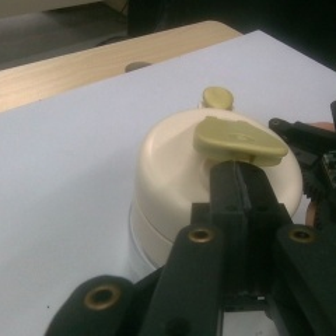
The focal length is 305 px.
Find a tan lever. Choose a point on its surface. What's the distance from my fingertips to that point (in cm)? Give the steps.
Where the fingertips would meet: at (230, 188), depth ≈ 11.4 cm
Tan lever: at (241, 137), depth ≈ 11.1 cm
Forward = object depth - fingertip depth = 11.1 - 11.4 = -0.3 cm
Right of the fingertips ≈ 0.4 cm
Down from the fingertips ≈ -1.8 cm
Distance = √(forward² + right² + down²) = √((-0.3)² + 0.4² + (-1.8)²) = 1.9 cm
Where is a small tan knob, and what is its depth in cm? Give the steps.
Pixel: (217, 97)
Opposite edges: (202, 95), (233, 99)
Size in the image = √((233 - 202)² + (99 - 95)²) = 31 px
True size ≈ 1.8 cm
Distance from the camera = focal length × true size / size in the image = 305 × 1.8 / 31 = 17.7 cm
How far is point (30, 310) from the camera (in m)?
0.18
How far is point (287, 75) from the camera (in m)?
0.45
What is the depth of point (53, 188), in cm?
24.5
